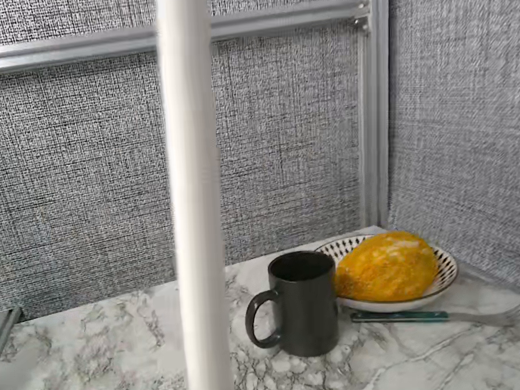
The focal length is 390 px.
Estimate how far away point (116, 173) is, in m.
0.692
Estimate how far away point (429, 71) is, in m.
0.661
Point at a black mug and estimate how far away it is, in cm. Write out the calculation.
Position in the image: (317, 338)
Edge pixels: (249, 303), (336, 303)
Apparent span = 336 - 249 = 87 px
Actual span ≈ 10.1 cm
Depth = focal length · actual span / apparent span = 390 · 10.1 / 87 = 45.3 cm
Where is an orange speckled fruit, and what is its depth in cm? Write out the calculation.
Position in the image: (390, 269)
Edge pixels: (386, 233), (386, 302)
Apparent span = 302 - 233 = 69 px
Actual span ≈ 9.3 cm
Depth = focal length · actual span / apparent span = 390 · 9.3 / 69 = 52.6 cm
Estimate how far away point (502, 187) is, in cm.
57.5
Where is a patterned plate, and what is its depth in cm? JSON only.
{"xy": [383, 307], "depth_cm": 49.2}
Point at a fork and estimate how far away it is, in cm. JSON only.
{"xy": [505, 319], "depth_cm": 47.2}
